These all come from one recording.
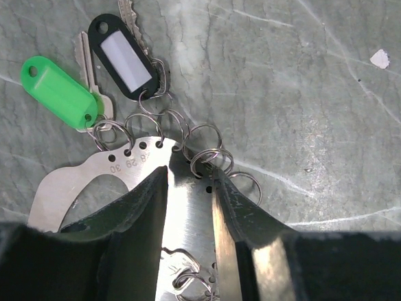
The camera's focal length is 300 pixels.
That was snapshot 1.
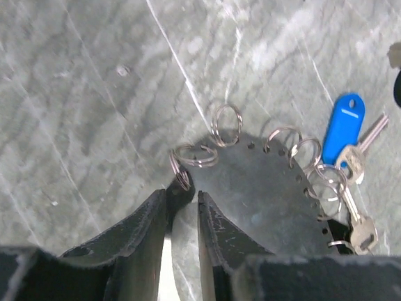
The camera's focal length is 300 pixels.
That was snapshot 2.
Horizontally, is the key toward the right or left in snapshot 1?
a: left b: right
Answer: a
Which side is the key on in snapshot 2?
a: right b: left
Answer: a
